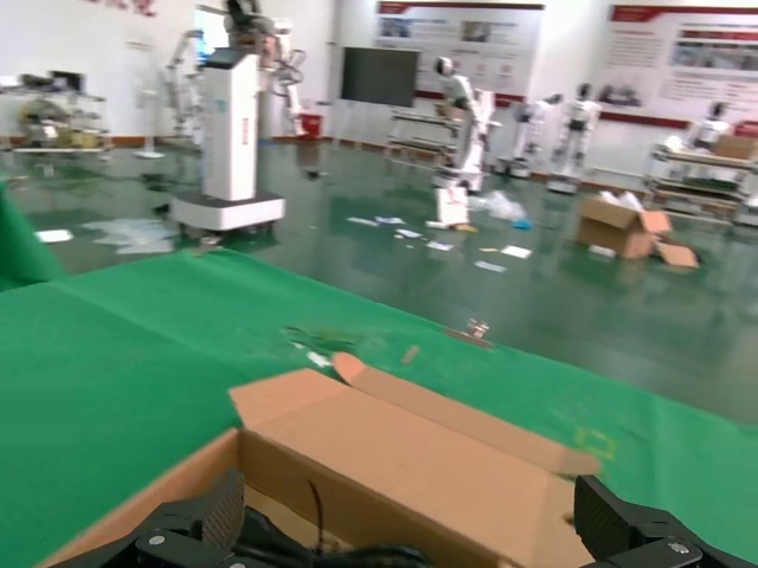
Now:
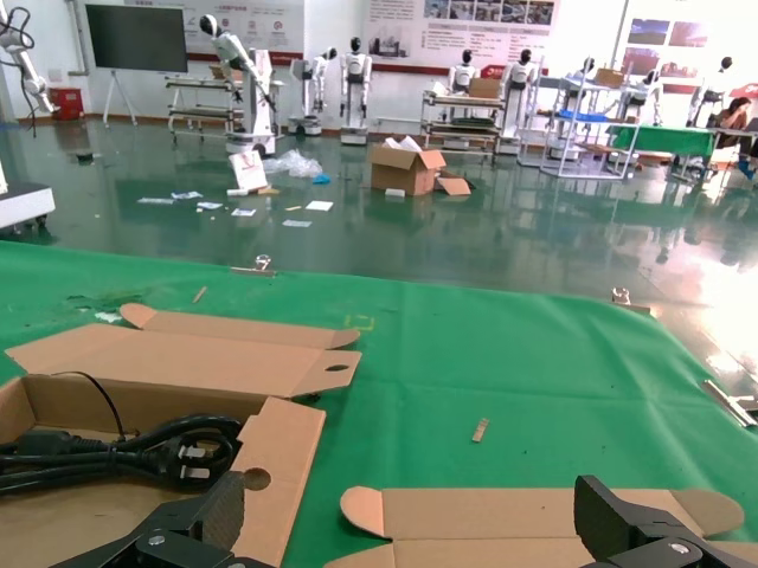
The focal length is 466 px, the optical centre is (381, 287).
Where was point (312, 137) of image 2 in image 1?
[517, 179]
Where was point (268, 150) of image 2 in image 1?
[472, 188]
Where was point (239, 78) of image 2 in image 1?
[459, 116]
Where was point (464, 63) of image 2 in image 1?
[712, 117]
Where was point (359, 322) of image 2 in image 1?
[595, 442]
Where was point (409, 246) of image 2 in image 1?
[609, 314]
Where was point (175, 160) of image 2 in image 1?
[385, 185]
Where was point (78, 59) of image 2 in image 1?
[326, 91]
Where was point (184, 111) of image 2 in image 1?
[402, 142]
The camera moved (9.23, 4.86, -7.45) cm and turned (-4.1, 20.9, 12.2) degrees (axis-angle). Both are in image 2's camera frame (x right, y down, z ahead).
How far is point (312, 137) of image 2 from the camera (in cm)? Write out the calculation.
Same point in image 1: (517, 179)
Lens distortion: small
Without the rotation = (517, 179) rotated by (4.1, -20.9, -12.2) degrees = (316, 139)
Shift in x = 316 − 312 = 4 px, too small to triangulate
Depth by eye ≈ 597.6 cm
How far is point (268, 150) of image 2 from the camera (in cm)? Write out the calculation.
Same point in image 1: (472, 188)
Lens distortion: small
Without the rotation = (472, 188) rotated by (4.1, -20.9, -12.2) degrees = (274, 153)
Shift in x = 274 − 268 = 6 px, too small to triangulate
Depth by eye ≈ 488.9 cm
